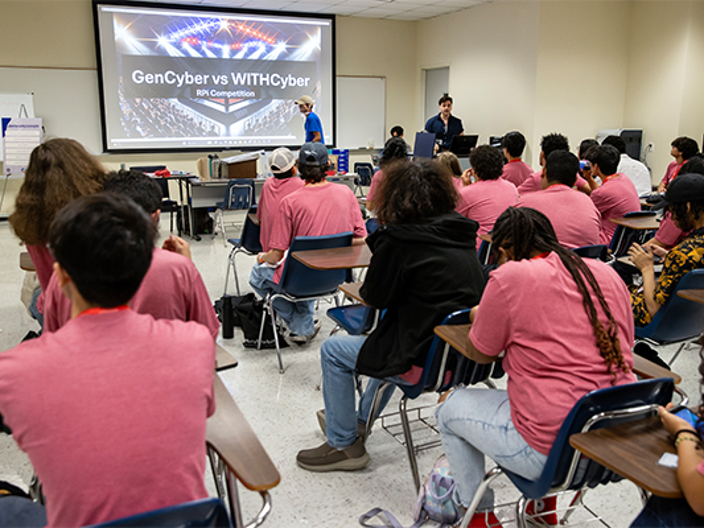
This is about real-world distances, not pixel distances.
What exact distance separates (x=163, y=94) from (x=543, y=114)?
563cm

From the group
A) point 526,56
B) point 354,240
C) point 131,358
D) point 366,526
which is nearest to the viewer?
point 131,358

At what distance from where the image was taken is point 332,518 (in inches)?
82.8

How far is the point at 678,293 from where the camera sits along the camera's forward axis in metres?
2.41

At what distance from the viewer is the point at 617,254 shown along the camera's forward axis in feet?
13.3

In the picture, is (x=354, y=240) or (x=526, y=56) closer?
(x=354, y=240)

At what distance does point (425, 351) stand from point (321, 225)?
1.43 m

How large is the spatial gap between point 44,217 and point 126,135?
7.04 metres

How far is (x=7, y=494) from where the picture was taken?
5.09ft

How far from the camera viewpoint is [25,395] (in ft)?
3.25

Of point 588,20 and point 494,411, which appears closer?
point 494,411

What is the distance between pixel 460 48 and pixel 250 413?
8301 millimetres

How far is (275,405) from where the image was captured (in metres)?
2.97

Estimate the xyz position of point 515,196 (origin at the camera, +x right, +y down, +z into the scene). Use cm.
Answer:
(111, -46, 400)

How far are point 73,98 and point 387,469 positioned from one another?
789cm

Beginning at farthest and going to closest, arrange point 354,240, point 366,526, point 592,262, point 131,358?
point 354,240 → point 366,526 → point 592,262 → point 131,358

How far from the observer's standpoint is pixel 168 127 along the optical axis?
9.04 metres

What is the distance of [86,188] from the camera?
2.31 metres

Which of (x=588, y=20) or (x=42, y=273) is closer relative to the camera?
(x=42, y=273)

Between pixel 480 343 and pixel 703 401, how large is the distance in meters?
0.60

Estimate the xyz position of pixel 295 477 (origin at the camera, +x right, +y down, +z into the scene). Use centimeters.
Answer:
(-23, 85, 235)

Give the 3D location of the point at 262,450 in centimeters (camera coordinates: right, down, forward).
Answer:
(-21, 44, 139)

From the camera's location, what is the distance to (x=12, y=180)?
832 cm
